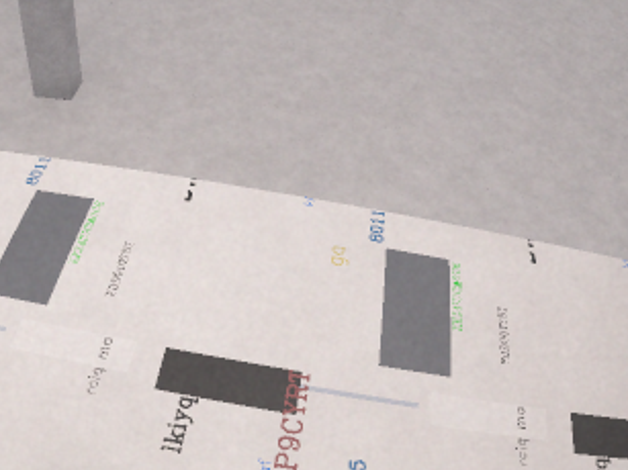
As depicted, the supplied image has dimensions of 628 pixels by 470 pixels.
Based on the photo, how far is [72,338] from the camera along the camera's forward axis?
0.374 meters

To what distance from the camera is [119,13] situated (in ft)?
7.018

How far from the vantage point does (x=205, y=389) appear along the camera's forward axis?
1.196 ft

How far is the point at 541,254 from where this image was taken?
47.4 cm

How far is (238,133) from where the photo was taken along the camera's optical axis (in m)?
1.768

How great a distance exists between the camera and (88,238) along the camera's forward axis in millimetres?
427

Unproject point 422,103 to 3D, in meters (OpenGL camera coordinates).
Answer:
(0.335, 0.408, -1.982)

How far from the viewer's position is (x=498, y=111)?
79.47 inches

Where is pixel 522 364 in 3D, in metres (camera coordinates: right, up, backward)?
(0.136, -0.083, -0.405)

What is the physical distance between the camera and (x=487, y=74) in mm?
2160

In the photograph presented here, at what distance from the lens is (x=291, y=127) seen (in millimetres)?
1814
